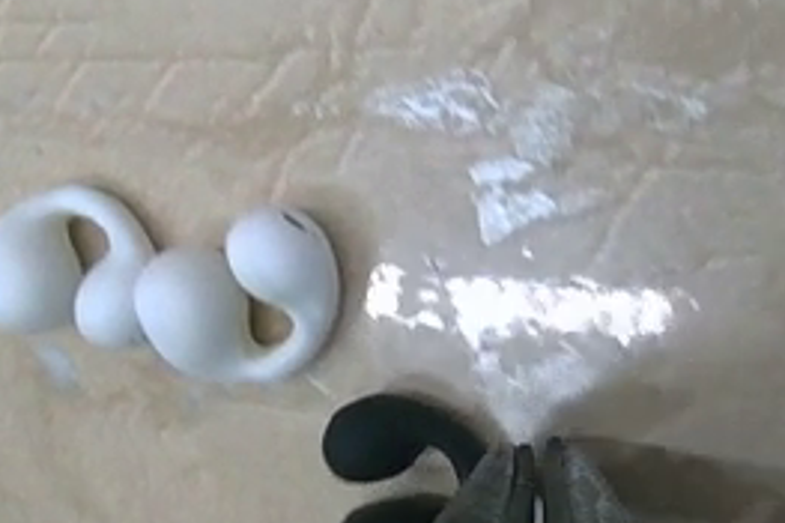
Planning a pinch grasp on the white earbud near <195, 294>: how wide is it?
1.8 cm.
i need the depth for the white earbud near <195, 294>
15.3 cm.
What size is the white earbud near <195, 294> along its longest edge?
2.7 cm.
